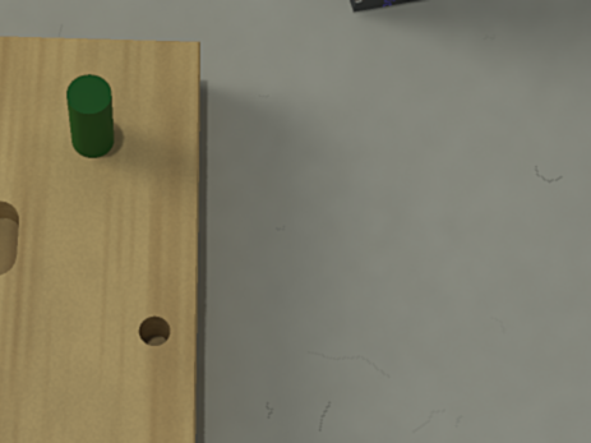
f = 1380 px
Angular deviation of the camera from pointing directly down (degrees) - 25 deg
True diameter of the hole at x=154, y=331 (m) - 0.007m
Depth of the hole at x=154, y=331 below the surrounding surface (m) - 0.012m
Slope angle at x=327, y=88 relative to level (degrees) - 0 deg
